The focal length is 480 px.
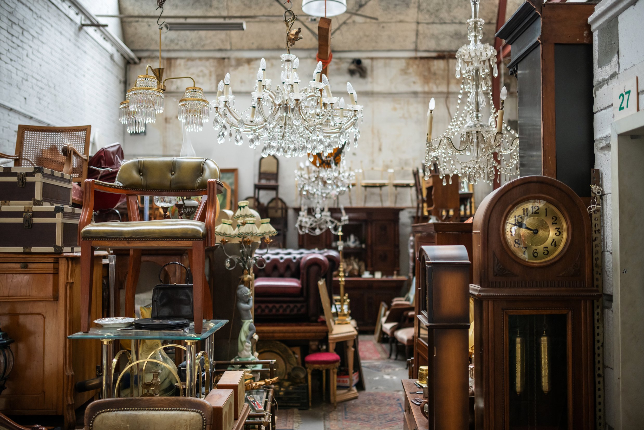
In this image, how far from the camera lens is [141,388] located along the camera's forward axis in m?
2.42

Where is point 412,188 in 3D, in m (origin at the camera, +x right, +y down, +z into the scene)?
(1.83, -0.54, 9.76)

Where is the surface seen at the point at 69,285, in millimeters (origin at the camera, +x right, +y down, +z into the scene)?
(-1533, 426, 2938)

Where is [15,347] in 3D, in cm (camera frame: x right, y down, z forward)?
(-181, 78, 286)

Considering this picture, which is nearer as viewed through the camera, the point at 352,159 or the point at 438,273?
the point at 438,273

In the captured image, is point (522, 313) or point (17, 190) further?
point (17, 190)

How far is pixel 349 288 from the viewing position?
897 cm

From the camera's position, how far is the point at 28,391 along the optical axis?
2838mm

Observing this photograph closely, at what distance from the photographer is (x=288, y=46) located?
12.9 ft

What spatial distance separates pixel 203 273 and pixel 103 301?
1.37 metres

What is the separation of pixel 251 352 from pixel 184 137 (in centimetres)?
248

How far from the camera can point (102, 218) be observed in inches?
202

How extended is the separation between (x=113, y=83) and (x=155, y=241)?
800 cm

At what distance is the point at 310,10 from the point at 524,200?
315 centimetres

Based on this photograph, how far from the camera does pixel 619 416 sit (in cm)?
231

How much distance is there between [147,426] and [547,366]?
74.7 inches

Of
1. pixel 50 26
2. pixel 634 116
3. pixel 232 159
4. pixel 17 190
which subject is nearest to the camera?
pixel 634 116

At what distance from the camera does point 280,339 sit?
17.2ft

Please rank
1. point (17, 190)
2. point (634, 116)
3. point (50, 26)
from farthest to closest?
1. point (50, 26)
2. point (17, 190)
3. point (634, 116)

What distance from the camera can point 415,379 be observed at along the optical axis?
387 centimetres

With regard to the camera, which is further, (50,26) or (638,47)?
(50,26)

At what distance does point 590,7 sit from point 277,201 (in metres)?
7.11

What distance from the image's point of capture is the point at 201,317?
2355mm
